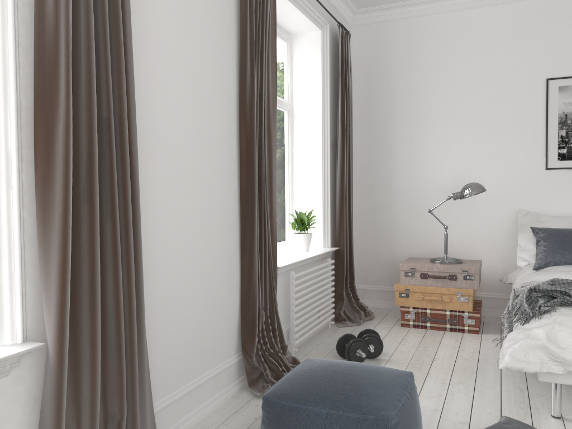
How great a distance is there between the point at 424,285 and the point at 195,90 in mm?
2666

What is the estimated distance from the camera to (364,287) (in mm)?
5147

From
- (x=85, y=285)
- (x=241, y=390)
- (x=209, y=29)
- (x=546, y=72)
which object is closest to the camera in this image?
(x=85, y=285)

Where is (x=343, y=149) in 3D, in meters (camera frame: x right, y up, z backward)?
(0.53, 0.59, -4.52)

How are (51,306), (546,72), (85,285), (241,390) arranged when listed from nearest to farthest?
1. (51,306)
2. (85,285)
3. (241,390)
4. (546,72)

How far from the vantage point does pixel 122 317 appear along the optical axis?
1777mm

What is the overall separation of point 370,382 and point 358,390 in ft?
0.27

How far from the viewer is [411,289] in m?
4.26

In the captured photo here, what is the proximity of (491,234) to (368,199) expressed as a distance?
1.22 metres

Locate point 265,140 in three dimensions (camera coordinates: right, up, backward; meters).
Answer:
(-0.13, 0.46, -3.11)

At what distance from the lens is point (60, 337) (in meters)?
1.56

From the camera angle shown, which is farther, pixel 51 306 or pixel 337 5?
pixel 337 5

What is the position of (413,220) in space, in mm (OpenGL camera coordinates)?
(1272, -64, -4936)

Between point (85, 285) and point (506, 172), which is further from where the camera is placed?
point (506, 172)

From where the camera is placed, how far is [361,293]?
5.16 meters

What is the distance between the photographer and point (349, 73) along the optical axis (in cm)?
464

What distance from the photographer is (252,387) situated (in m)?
2.89

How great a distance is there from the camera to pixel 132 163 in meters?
1.90

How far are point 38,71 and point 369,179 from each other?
3889 mm

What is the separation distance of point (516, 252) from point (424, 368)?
1.90 meters

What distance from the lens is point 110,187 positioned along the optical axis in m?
1.75

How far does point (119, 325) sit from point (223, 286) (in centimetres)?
105
